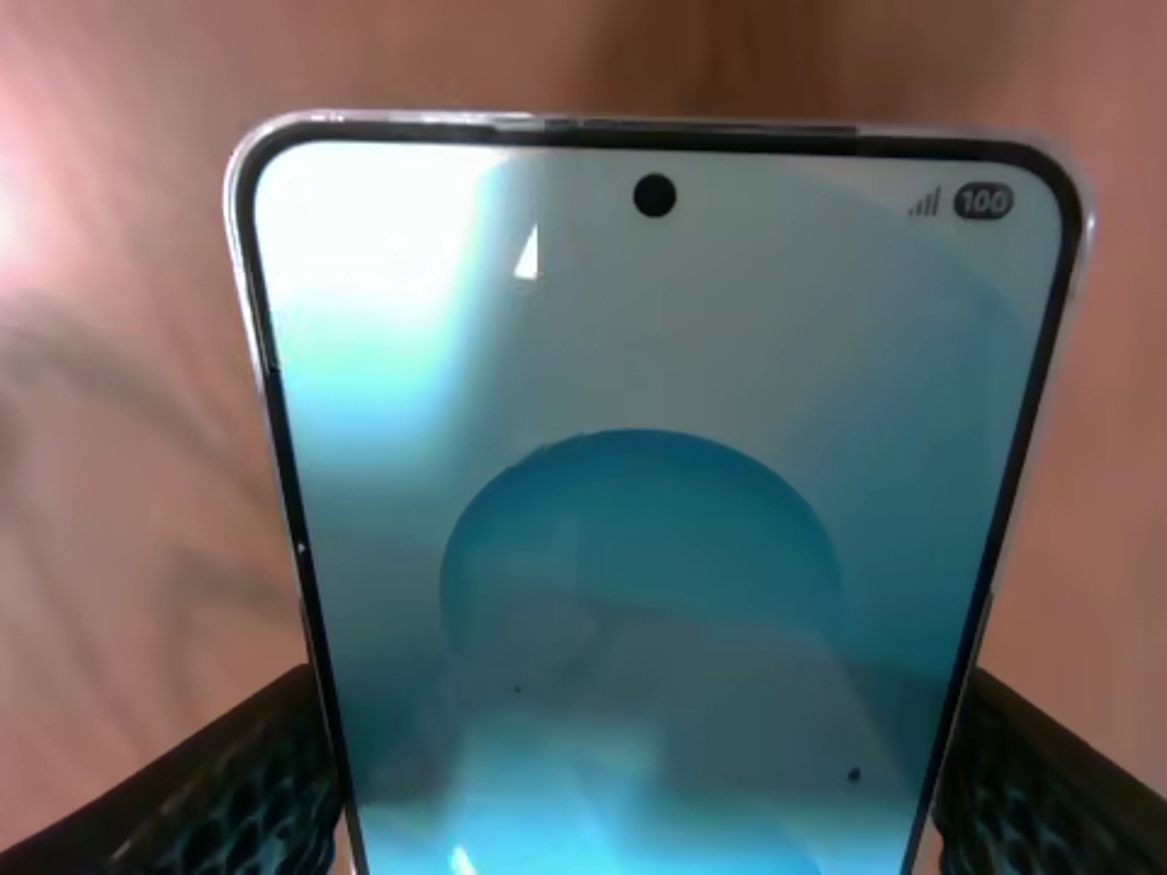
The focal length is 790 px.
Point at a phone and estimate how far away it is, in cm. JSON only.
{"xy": [652, 348], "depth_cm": 7.1}
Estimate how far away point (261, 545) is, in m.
0.262
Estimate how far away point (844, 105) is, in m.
0.284
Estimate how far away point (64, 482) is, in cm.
23.2
